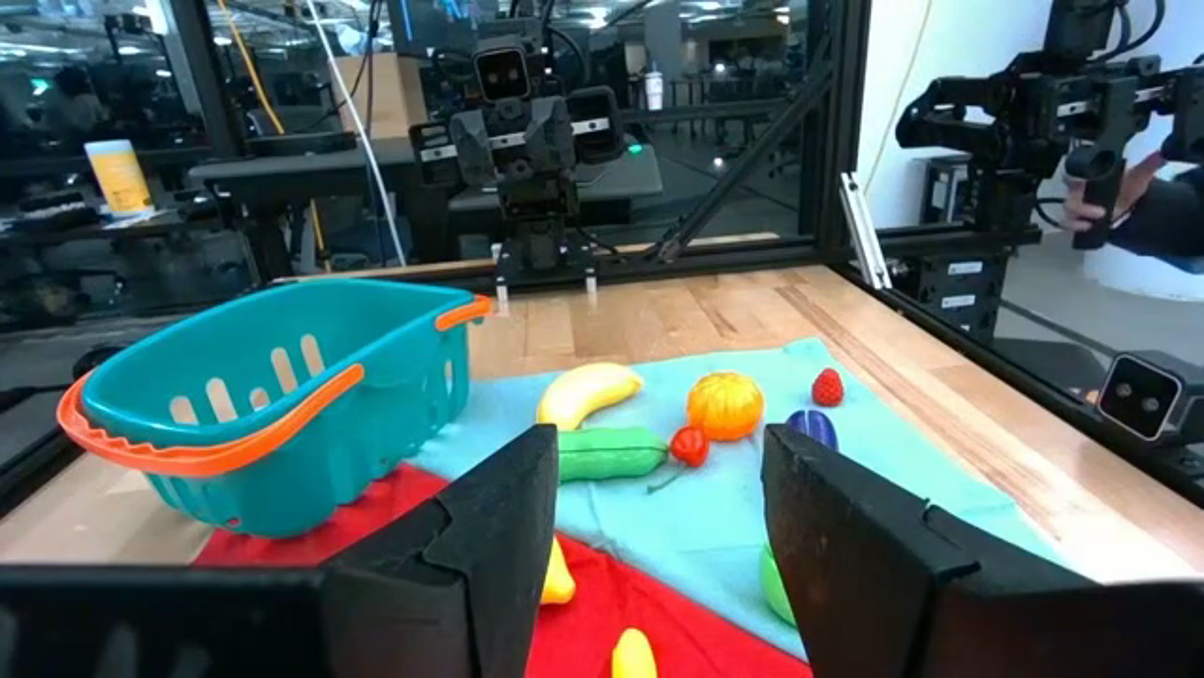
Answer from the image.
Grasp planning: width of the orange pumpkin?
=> 5.0 cm
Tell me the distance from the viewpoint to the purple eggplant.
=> 37.3 cm
